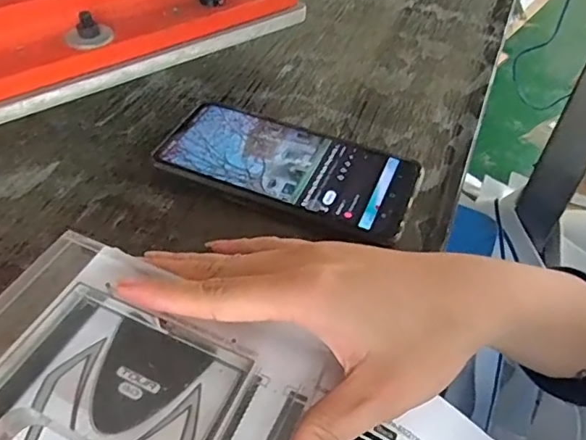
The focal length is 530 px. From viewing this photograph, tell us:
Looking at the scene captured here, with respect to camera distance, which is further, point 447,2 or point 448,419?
point 447,2

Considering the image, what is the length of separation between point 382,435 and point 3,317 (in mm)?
184

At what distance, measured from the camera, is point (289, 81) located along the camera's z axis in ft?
1.388

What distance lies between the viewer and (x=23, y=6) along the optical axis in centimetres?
31.9

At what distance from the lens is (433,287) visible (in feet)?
0.775

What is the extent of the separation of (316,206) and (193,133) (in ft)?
0.341

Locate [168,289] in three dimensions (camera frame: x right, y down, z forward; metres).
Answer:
(-0.055, 0.031, 0.231)

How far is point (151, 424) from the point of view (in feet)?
0.729

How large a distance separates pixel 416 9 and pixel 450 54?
0.087 metres

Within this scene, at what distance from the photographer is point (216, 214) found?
0.316 m

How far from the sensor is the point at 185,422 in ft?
0.736

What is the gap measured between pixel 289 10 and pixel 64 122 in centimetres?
18.6

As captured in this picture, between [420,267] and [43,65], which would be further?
[43,65]

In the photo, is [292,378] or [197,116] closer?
[292,378]

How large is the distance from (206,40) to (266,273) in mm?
208

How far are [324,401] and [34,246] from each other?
0.189 m

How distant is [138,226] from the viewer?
0.311 metres

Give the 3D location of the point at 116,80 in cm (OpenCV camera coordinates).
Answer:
(-11.3, -9.0, 33.4)

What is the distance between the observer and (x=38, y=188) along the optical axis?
12.88 inches

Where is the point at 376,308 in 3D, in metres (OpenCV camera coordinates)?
(0.035, 0.037, 0.224)

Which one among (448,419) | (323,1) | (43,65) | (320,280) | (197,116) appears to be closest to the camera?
(320,280)

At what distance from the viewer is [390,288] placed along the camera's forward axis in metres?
0.229

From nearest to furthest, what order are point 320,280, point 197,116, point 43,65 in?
1. point 320,280
2. point 43,65
3. point 197,116
